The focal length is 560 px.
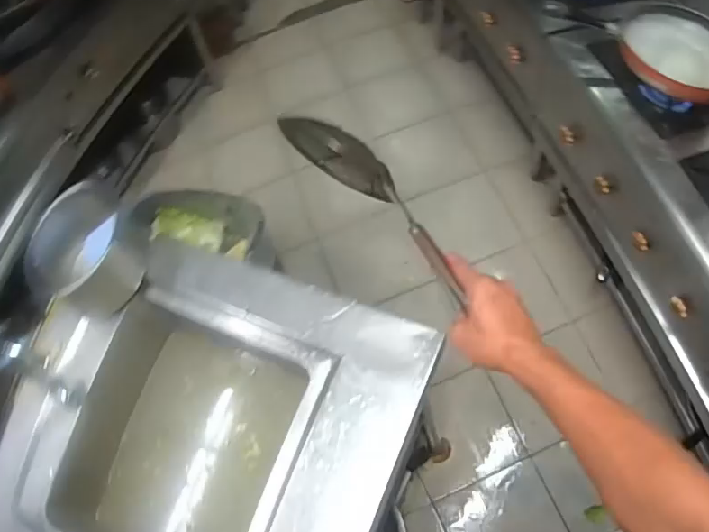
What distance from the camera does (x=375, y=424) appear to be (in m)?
0.69

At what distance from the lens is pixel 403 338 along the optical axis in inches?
28.89

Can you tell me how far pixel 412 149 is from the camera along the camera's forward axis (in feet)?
6.34

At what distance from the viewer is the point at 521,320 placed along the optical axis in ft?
1.67

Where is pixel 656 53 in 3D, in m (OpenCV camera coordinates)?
(0.596, -0.463, 0.971)

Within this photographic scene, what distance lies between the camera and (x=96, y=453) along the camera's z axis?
0.81 meters

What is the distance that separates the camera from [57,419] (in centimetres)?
78.8

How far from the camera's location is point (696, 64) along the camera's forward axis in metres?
0.94

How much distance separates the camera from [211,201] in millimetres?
1345

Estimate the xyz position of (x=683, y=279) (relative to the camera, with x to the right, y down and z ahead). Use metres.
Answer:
(0.625, 0.016, 0.931)

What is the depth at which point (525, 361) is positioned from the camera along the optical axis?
1.558 feet
